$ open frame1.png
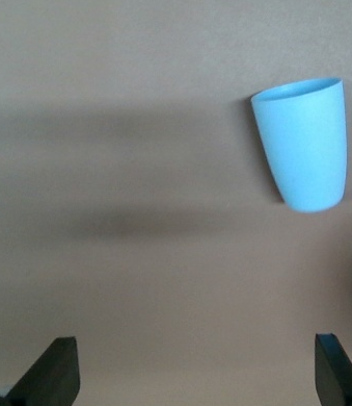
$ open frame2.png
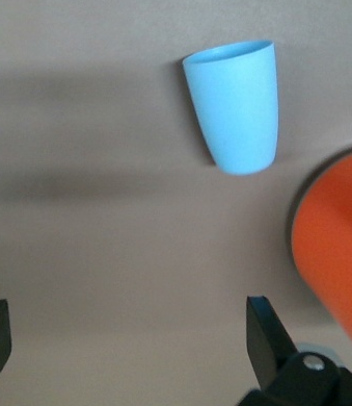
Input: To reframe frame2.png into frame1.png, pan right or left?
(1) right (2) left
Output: (2)
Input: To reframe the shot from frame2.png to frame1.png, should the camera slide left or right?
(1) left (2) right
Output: (1)
